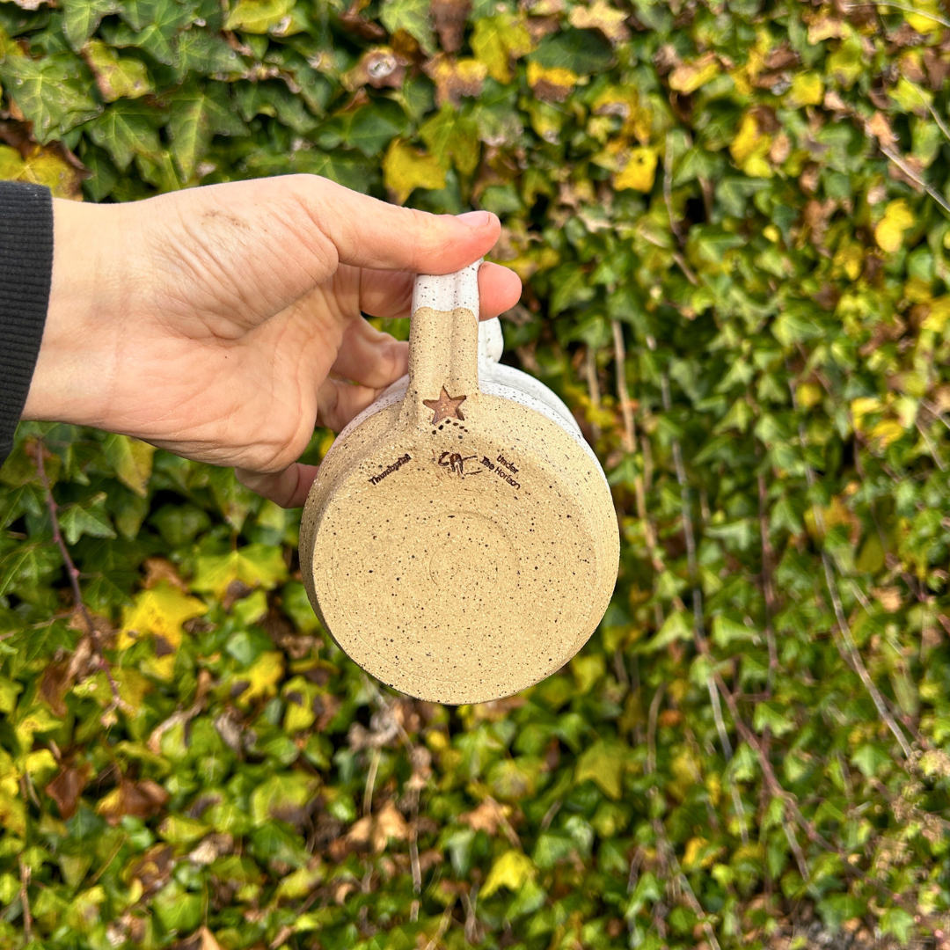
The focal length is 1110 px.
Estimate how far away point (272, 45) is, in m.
0.40
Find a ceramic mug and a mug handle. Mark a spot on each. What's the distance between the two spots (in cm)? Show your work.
Ceramic mug: pixel (460, 518), depth ≈ 31.1 cm
Mug handle: pixel (442, 345), depth ≈ 30.6 cm
Offset in the image plane ≈ 4.8 cm
Depth offset = 31.1 - 30.6 = 0.5 cm
Distance = sqrt(offset in the image plane^2 + depth offset^2) = sqrt(4.8^2 + 0.5^2) = 4.8 cm
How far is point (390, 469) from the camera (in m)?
0.30
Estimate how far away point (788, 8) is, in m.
0.46
